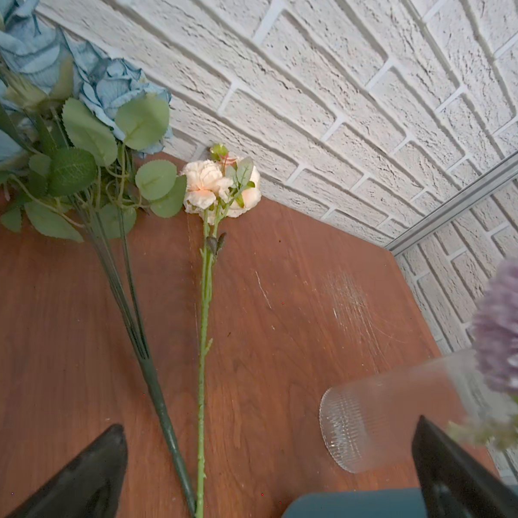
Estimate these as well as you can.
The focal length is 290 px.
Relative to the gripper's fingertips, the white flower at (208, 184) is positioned 7.1 centimetres left, 1.7 centimetres up and 29.2 centimetres forward.
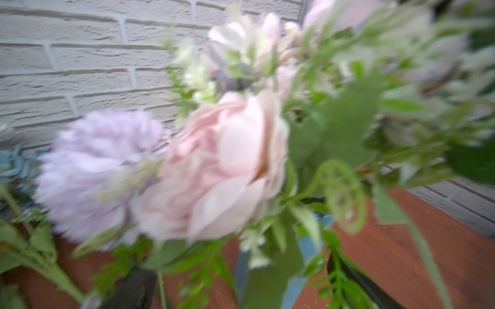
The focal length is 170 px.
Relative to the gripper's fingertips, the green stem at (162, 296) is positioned 11.9 centimetres left, 19.8 centimetres down and 8.7 centimetres forward.
